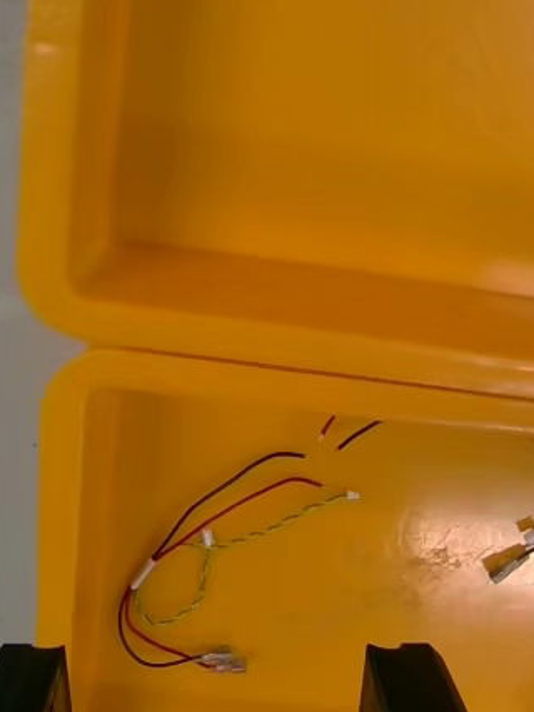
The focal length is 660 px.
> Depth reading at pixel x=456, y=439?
323 millimeters
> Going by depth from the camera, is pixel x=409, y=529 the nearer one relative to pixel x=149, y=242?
no
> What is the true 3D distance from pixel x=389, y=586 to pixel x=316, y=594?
39 millimeters
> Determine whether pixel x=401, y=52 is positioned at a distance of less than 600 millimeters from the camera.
yes
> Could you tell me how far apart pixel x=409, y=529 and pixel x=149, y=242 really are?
196 millimeters
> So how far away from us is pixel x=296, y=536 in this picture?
340 millimeters
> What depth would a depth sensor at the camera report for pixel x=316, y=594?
357 millimeters
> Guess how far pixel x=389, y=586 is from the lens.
358 millimeters
